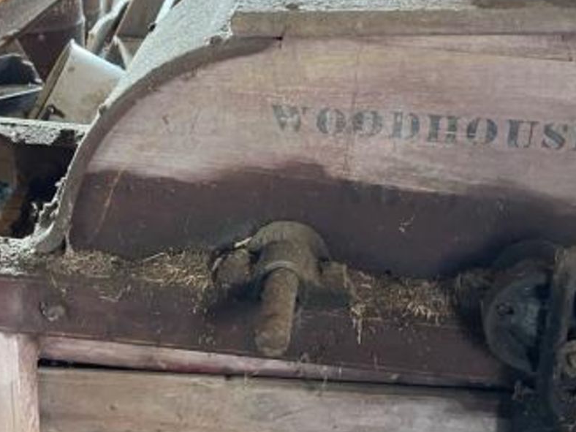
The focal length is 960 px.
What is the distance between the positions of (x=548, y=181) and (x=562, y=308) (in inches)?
5.5

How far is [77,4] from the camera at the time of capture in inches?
165

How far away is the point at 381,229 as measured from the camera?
110 cm

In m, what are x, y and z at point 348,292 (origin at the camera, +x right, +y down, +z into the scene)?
(0.07, 0.08, 1.08)

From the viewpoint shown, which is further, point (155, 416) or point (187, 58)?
point (155, 416)

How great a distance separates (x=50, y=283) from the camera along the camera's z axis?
109 cm

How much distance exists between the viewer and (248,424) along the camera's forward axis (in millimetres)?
1229

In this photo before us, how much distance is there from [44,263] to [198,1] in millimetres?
424

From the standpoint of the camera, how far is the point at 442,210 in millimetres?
1073

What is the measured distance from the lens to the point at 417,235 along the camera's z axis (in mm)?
1094

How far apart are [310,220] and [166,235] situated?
6.7 inches

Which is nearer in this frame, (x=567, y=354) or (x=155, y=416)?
(x=567, y=354)

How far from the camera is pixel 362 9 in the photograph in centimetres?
99

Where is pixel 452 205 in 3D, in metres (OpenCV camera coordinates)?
(0.18, -0.01, 1.07)

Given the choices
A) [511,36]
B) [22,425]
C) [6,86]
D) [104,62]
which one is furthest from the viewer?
[6,86]

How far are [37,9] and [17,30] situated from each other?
0.13m

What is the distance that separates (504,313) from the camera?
1027mm

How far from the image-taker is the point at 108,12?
481cm

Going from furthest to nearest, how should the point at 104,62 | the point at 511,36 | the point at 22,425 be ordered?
the point at 104,62
the point at 22,425
the point at 511,36

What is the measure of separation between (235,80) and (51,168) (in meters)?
0.49

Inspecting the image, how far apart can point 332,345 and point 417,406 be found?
7.0 inches

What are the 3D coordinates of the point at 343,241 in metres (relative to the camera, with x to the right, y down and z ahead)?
(0.06, 0.03, 1.11)

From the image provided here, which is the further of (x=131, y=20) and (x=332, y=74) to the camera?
(x=131, y=20)
